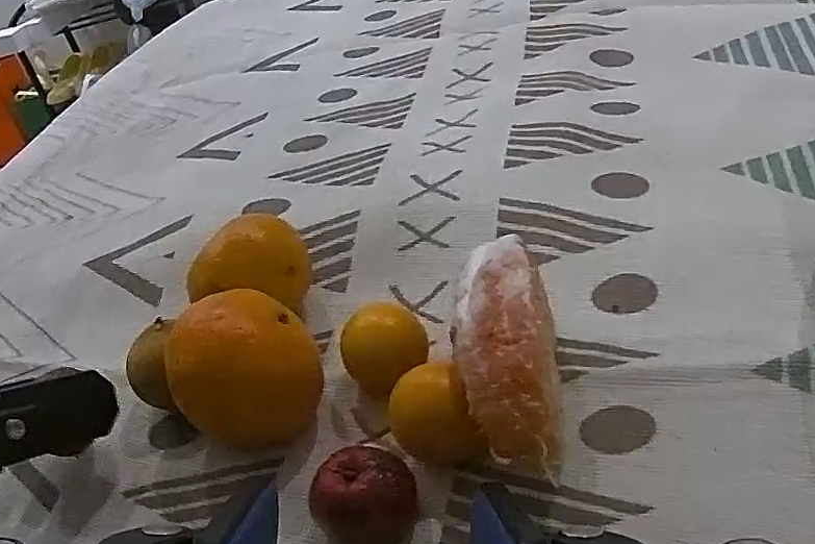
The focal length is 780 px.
If you stood behind the lens, would the peeled pomelo segment be on your right compared to the small red fruit seen at column 363, row 494?
Answer:
Yes.
Would the small red fruit seen at column 363, row 494 have a bigger row number than the peeled pomelo segment in an image array where row 0 is the top?
Answer:
Yes.
To shift a digital zoom from framing the peeled pomelo segment to framing the small red fruit seen at column 363, row 494, which horizontal direction must the view pan in the image, left or right?
Answer:
Left.
